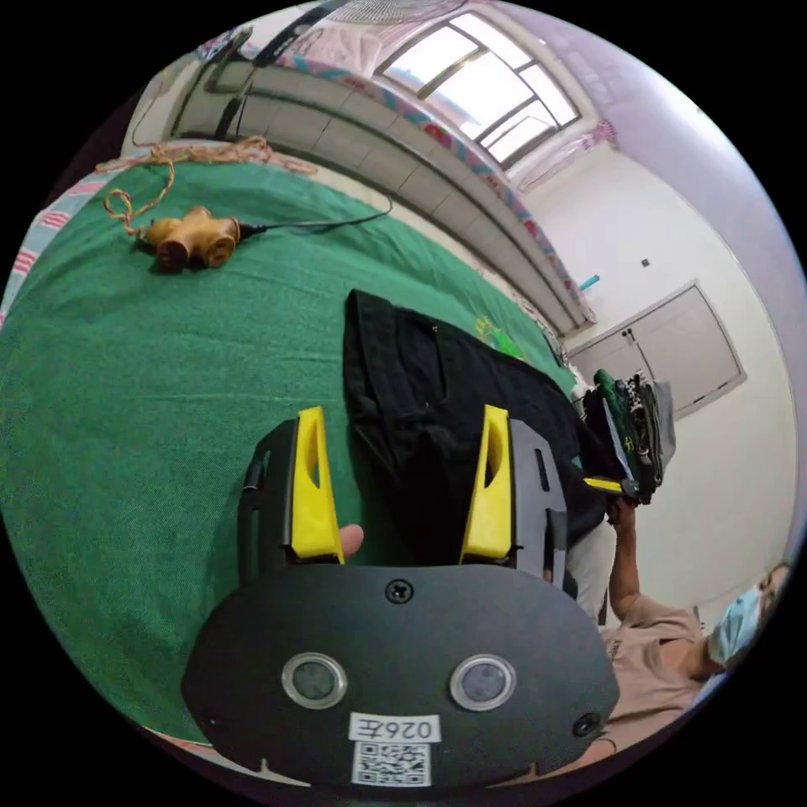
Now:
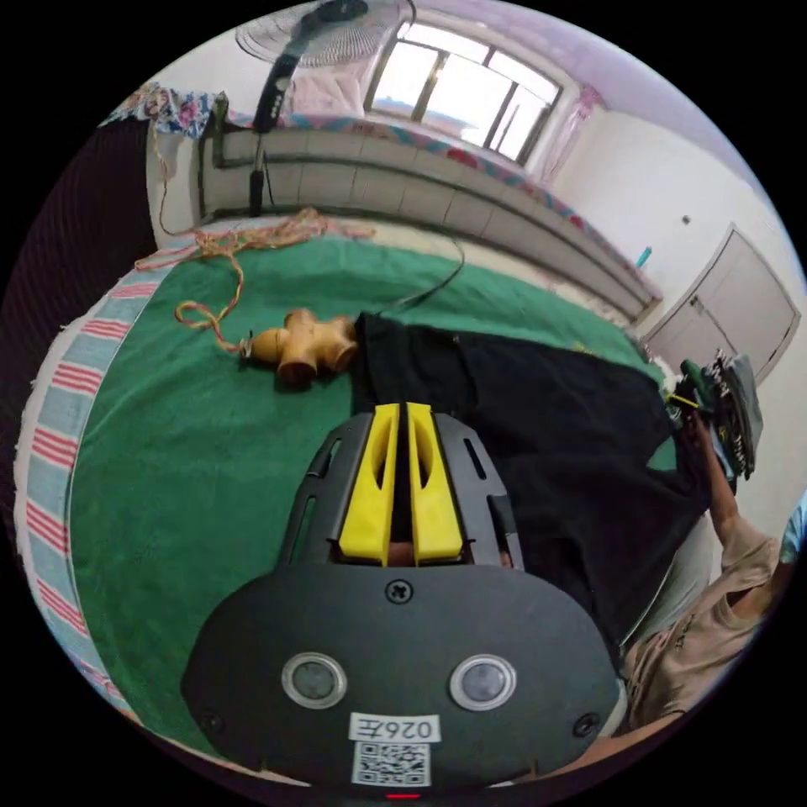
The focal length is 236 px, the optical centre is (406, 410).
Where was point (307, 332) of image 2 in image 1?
[194, 222]
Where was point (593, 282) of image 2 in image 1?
[530, 290]
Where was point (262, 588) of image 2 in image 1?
on the gripper
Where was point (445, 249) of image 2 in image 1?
[376, 201]
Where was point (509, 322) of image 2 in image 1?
[415, 275]
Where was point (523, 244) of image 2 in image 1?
[470, 233]
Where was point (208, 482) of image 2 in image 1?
[69, 341]
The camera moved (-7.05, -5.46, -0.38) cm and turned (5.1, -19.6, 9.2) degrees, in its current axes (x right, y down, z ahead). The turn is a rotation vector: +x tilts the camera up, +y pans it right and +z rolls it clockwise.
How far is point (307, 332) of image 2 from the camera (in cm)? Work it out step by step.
Same point in image 1: (194, 222)
Lens distortion: too large to triangulate
Estimated depth ≈ 18.9 cm
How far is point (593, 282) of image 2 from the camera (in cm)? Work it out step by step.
Same point in image 1: (530, 290)
Lens distortion: too large to triangulate
Estimated depth ≈ 116.0 cm
